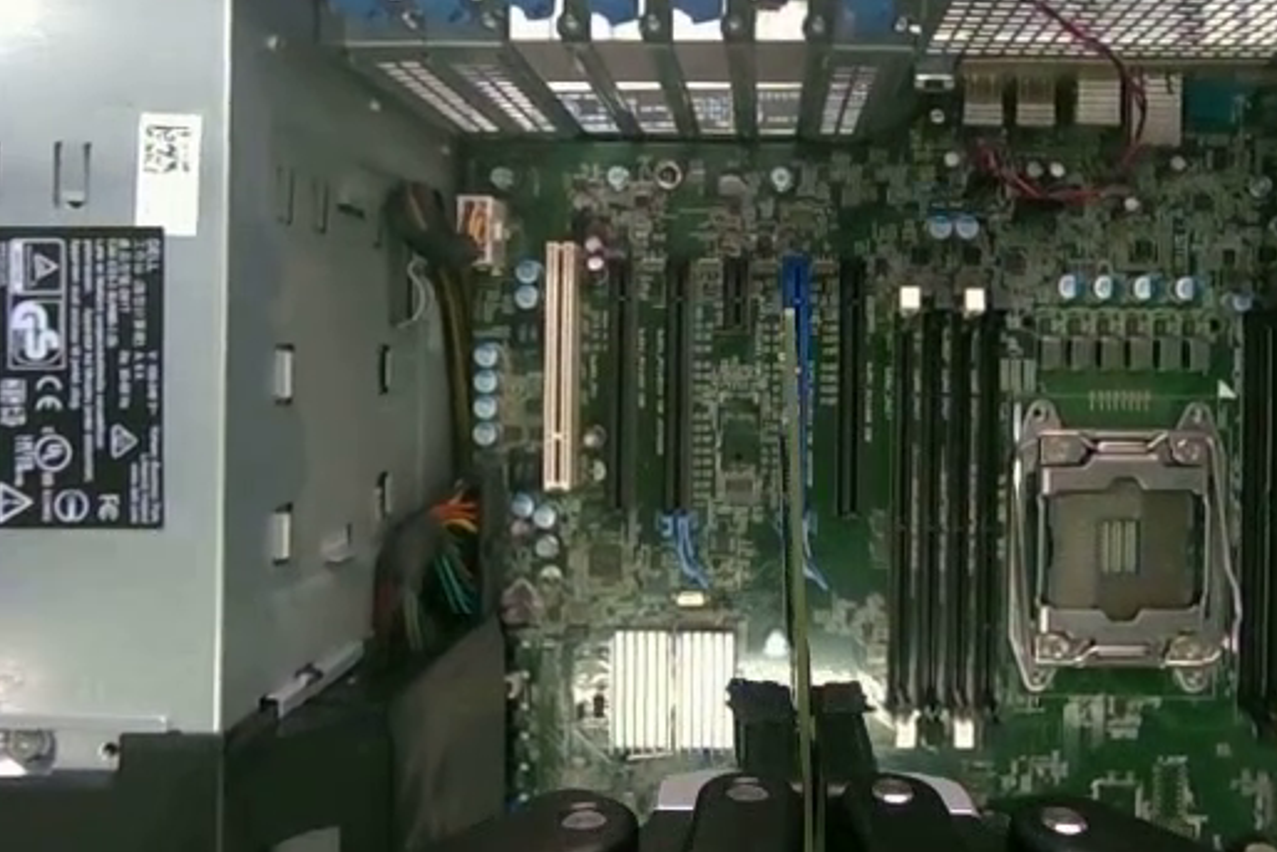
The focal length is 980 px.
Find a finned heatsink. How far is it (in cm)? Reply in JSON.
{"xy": [667, 689], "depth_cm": 34.5}
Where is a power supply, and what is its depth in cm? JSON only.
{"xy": [83, 368], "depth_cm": 20.6}
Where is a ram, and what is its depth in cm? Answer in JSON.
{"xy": [803, 741], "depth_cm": 12.7}
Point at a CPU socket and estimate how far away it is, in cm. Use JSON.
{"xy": [1114, 550], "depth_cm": 34.5}
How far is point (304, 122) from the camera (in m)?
0.239
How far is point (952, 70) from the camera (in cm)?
32.4
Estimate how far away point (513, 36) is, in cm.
24.4
